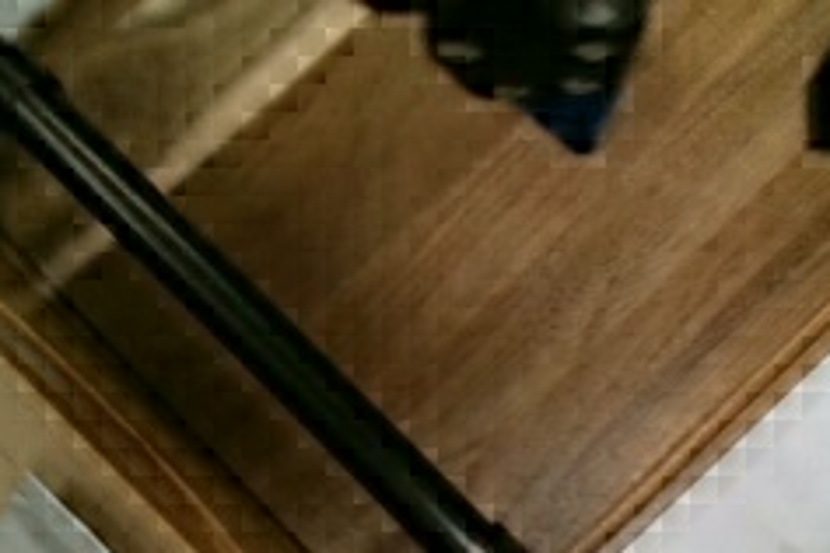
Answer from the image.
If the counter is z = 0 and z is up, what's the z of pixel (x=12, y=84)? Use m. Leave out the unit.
0.08
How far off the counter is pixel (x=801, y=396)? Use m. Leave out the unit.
0.00
